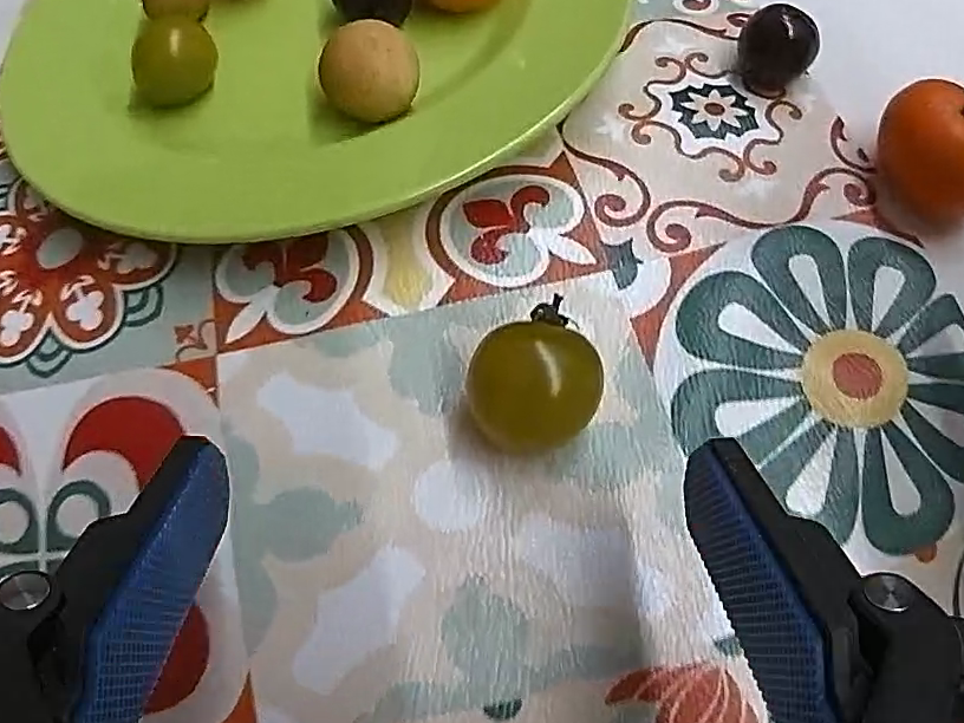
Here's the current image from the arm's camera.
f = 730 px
Starting above the green tomato at column 536, row 384, does the gripper need to move right in the image to reach the dark plum? Yes.
If you cropped rows off the bottom of the photo one at a time, which of the dark plum or the green tomato at column 536, row 384 would disappear first? The green tomato.
To tow the green plate at column 111, row 151 toward the nearer side edge of the picture, do you pull it left? Yes.
Would moving the dark plum a bit to the left, as the camera sees it, bring it sideways closer to the green tomato at column 536, row 384? Yes.
If a horizontal line sweeps down the photo from its top edge, which would it touch first, the green tomato at column 536, row 384 or the dark plum? The dark plum.
